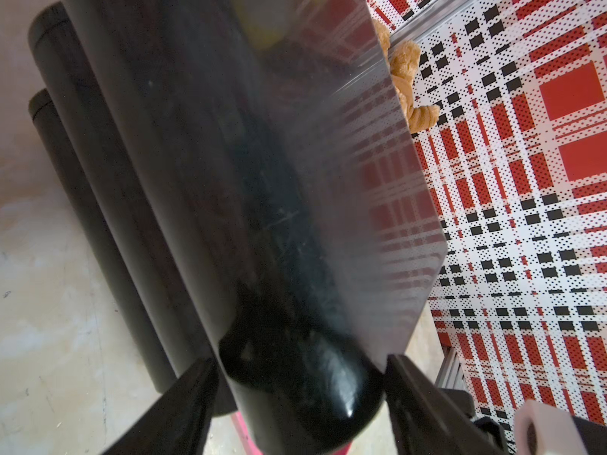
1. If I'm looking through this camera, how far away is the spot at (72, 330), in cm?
16.9
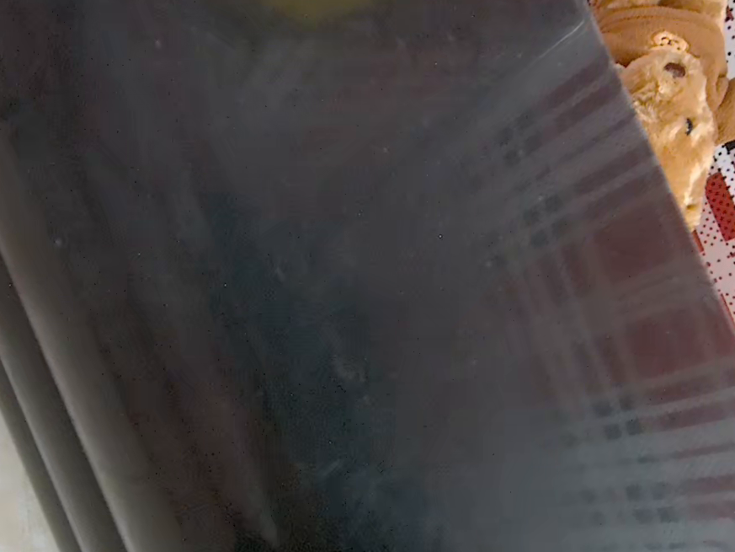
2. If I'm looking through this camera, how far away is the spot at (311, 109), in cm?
12.1
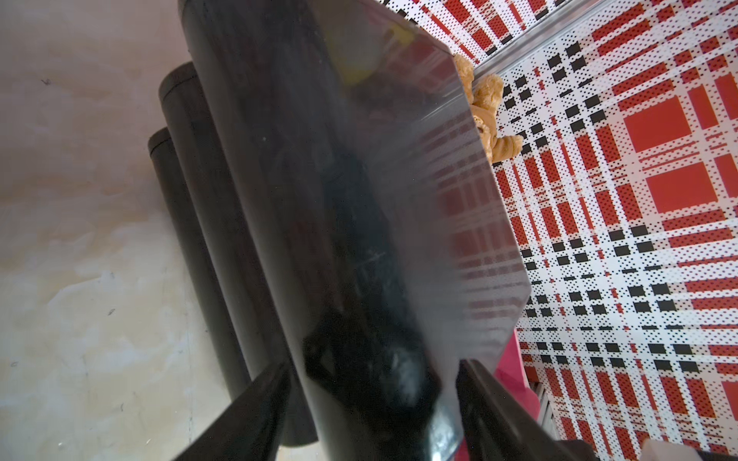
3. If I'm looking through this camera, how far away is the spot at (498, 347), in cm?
13.9
